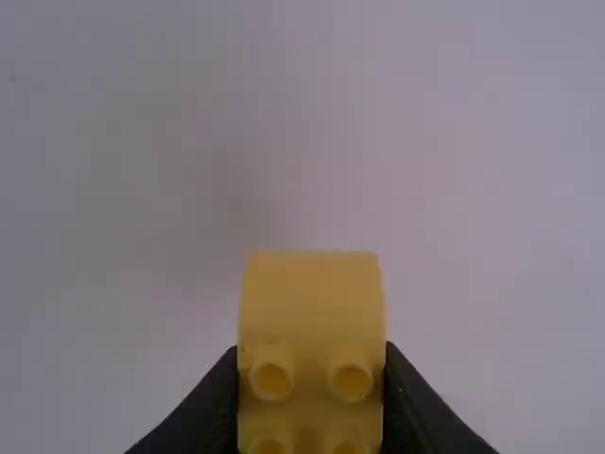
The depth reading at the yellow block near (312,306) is 8 cm.
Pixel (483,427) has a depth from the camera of 22 cm.
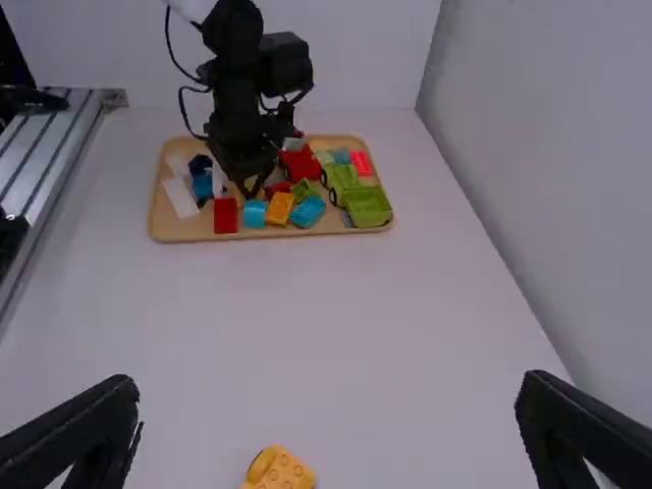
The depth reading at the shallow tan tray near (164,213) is 61 cm.
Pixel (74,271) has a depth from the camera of 53 cm.
